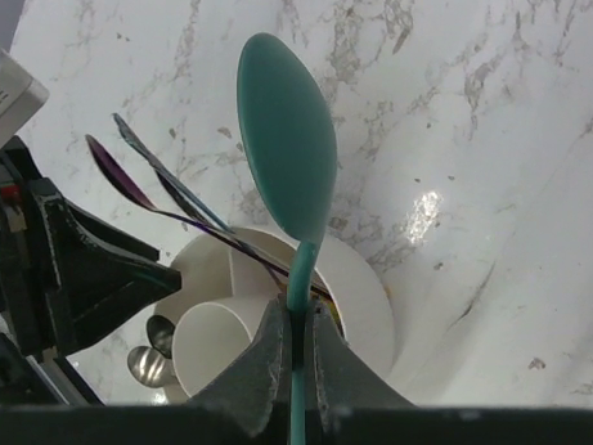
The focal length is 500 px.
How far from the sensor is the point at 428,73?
341 mm

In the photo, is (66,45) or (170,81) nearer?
(170,81)

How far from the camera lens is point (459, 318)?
0.326 metres

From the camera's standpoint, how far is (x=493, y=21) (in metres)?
0.319

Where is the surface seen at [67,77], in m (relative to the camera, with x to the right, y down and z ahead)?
(-0.245, -0.154, 0.546)

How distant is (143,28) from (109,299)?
0.986ft

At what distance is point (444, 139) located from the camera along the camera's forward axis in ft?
1.098

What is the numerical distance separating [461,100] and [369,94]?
0.216 feet

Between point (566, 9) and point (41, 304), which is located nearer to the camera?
point (41, 304)

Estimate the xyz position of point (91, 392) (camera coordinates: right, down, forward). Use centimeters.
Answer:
(-21.6, 18.0, 52.6)

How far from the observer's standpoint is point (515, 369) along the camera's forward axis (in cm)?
30.8

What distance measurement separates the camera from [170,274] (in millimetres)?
322

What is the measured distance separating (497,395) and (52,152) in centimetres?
50.5

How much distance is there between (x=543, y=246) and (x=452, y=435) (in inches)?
11.94

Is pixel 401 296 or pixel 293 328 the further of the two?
pixel 401 296

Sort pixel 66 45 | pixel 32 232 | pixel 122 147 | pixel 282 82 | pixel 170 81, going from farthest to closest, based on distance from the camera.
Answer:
pixel 66 45, pixel 122 147, pixel 170 81, pixel 32 232, pixel 282 82

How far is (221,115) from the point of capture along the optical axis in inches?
17.11

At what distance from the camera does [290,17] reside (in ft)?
1.311

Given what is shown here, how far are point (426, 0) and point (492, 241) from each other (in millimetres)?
168

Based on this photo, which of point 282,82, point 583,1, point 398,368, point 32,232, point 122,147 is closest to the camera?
point 282,82

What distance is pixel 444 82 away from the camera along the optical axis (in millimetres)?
335

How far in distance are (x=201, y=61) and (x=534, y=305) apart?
0.332 m

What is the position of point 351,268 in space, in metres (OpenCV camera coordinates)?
(0.035, 0.029, 0.320)
